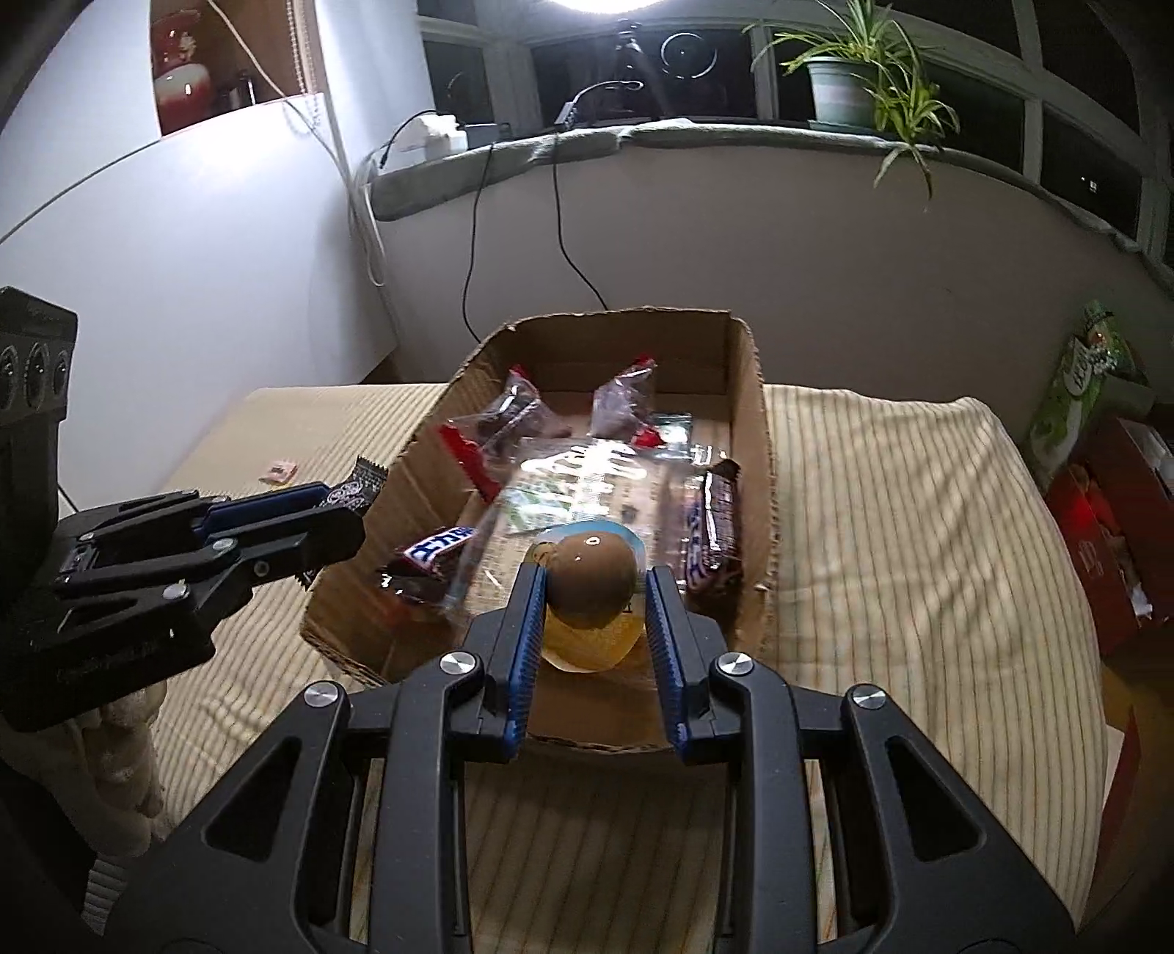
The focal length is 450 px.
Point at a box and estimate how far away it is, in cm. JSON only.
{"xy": [706, 359], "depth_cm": 30.0}
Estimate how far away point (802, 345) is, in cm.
58.1
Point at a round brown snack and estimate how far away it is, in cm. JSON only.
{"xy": [593, 568], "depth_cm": 11.8}
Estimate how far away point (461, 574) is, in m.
0.191
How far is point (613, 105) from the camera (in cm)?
51.9
